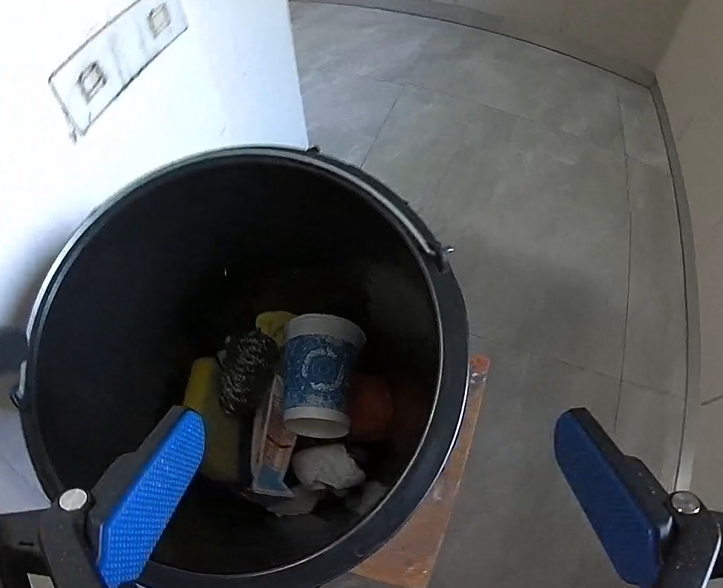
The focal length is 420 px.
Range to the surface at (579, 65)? I'd say 133.1 cm.
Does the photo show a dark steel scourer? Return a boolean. True
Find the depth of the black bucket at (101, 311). About 24.4 cm from the camera.
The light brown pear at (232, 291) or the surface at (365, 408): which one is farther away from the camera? No light brown pear in view, so I can't say.
